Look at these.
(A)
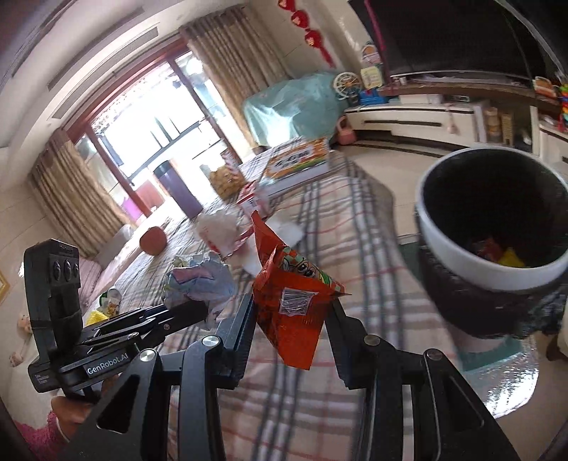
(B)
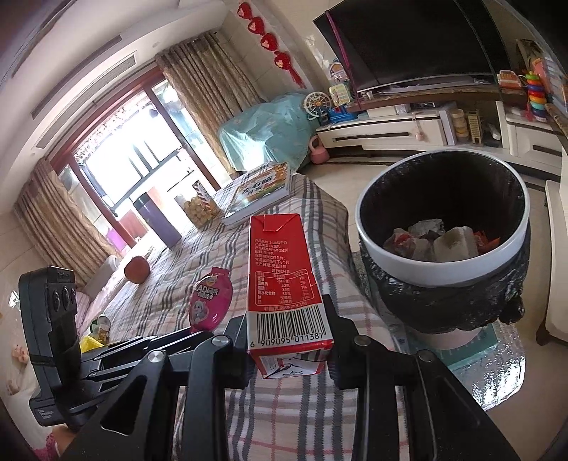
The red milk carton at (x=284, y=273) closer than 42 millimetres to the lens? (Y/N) N
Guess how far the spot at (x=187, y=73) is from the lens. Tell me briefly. Looks like 1813 millimetres.
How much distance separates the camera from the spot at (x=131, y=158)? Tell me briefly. That's 2951 millimetres.
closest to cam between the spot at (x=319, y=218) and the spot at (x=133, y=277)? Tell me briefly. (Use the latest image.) The spot at (x=319, y=218) is closest.
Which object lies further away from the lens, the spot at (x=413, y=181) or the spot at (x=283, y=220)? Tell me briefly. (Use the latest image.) The spot at (x=413, y=181) is the farther one.
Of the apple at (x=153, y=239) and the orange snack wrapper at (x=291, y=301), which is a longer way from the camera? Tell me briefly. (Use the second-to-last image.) The apple is the farther one.
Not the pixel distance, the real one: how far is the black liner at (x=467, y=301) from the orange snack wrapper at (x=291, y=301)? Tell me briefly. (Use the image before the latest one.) Close to 139 millimetres.
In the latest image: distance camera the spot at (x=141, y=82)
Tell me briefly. That's 1647 millimetres.
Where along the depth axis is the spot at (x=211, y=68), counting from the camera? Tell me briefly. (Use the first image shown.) It's 1767 millimetres away.
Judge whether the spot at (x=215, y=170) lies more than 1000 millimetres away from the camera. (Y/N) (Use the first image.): N
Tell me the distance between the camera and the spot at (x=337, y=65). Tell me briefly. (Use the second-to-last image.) I'd say 1490 millimetres.
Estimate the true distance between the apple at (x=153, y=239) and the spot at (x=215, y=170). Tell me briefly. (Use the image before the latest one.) About 274 millimetres, straight-line.
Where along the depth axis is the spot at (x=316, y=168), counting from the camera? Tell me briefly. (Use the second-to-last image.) The depth is 365 millimetres.
